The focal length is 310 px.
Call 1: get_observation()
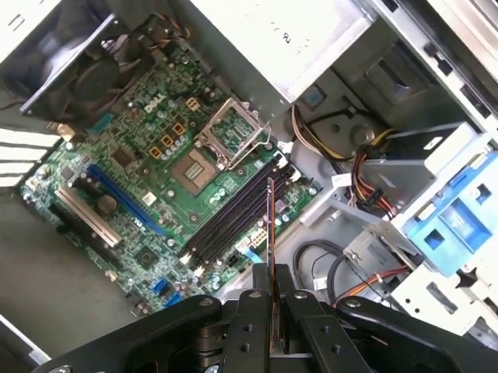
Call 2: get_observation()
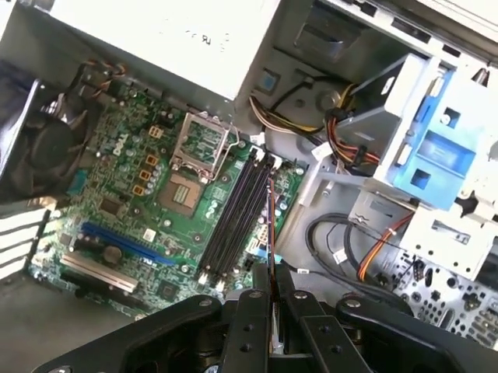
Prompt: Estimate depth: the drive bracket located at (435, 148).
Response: 20.2 cm

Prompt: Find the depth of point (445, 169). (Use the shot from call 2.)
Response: 19.7 cm

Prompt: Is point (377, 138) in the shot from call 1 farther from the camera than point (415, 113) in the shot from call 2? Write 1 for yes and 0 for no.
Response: 1

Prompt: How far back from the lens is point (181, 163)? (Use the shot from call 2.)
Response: 34.2 cm

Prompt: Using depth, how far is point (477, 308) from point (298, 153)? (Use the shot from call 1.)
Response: 21.9 cm

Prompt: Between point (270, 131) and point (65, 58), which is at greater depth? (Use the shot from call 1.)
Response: Point (270, 131)

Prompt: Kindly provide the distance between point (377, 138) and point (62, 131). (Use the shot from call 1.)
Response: 33.0 cm

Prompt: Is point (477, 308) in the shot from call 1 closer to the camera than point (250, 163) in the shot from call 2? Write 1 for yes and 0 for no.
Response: 1

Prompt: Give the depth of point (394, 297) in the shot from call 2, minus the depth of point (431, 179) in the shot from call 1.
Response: 10.2 cm

